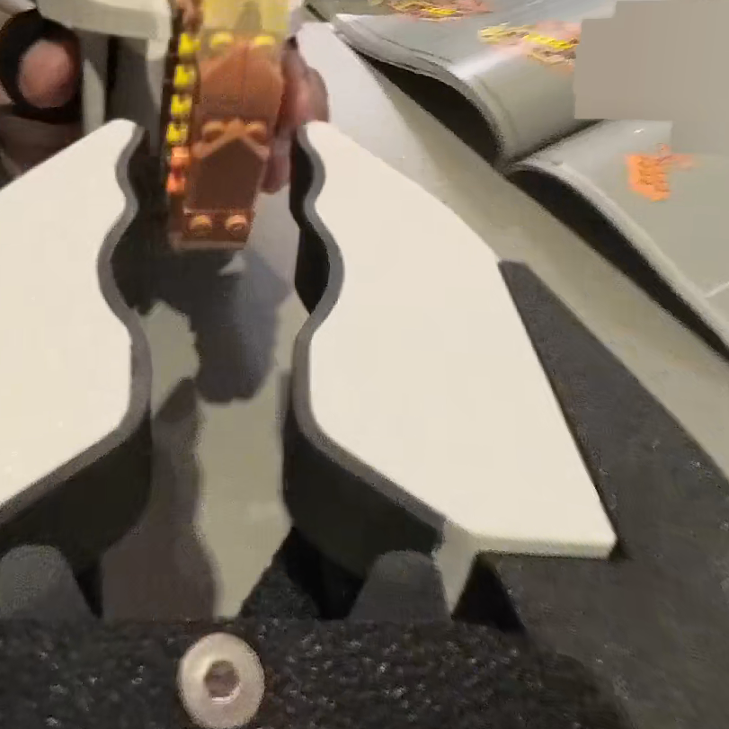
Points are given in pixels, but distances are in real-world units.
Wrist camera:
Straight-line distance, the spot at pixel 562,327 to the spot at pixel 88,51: 0.131 metres.
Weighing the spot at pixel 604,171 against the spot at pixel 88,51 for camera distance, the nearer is the spot at pixel 88,51.
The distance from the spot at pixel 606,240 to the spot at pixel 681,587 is 0.250 metres.
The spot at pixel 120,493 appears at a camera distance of 0.075 metres.
